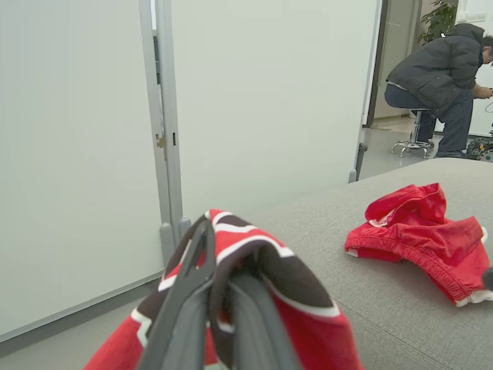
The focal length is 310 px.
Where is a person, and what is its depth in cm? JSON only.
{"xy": [440, 80], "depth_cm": 225.8}
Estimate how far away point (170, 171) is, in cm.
87.5
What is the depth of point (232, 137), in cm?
96.9
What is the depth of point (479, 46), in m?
2.100
